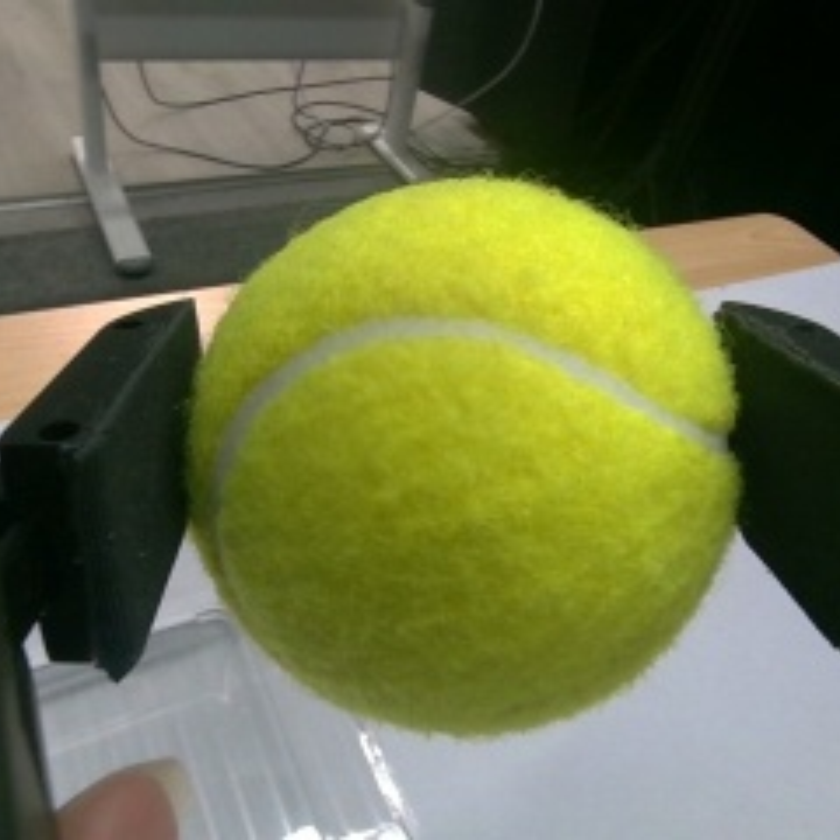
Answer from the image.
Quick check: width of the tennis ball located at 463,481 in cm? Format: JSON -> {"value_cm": 6.7}
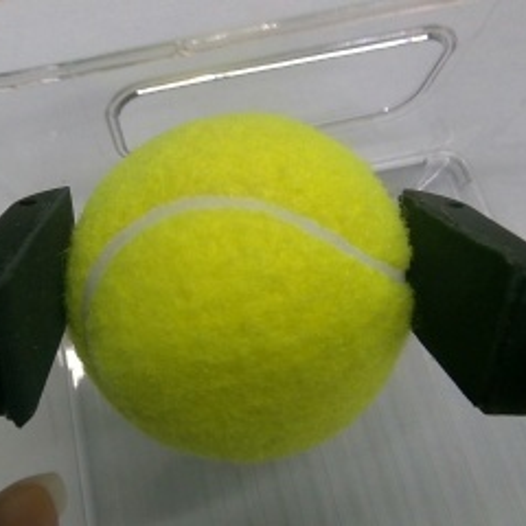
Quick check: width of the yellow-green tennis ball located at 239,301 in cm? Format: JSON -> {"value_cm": 6.7}
